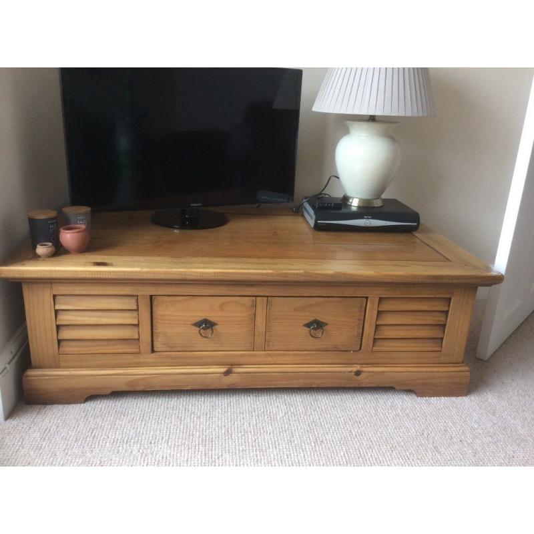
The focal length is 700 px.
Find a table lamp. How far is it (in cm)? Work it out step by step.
Position in the image: (372, 135)
Opposite edges: (356, 205), (382, 68)
Span in pixels = √((382 - 356)² + (205 - 68)²) = 139 px
Actual span ≈ 42.6 cm
Depth = focal length · actual span / span in pixels = 700 · 42.6 / 139 = 214.5 cm
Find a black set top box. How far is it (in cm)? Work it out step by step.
Position in the image: (360, 215)
Opposite edges: (302, 211), (418, 219)
Span in pixels = √((418 - 302)² + (219 - 211)²) = 116 px
Actual span ≈ 36.7 cm
Depth = focal length · actual span / span in pixels = 700 · 36.7 / 116 = 221.5 cm
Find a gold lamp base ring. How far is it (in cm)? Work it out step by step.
Position in the image: (362, 201)
Opposite edges: (341, 200), (383, 203)
Span in pixels = √((383 - 341)² + (203 - 200)²) = 42 px
Actual span ≈ 13.7 cm
Depth = focal length · actual span / span in pixels = 700 · 13.7 / 42 = 228.3 cm
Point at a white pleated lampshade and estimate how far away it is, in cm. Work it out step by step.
Position in the image: (376, 92)
Opposite edges: (320, 91), (429, 92)
Span in pixels = √((429 - 320)² + (92 - 91)²) = 109 px
Actual span ≈ 32.4 cm
Depth = focal length · actual span / span in pixels = 700 · 32.4 / 109 = 208.1 cm
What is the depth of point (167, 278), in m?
1.88
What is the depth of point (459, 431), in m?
1.97
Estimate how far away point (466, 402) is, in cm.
209.1
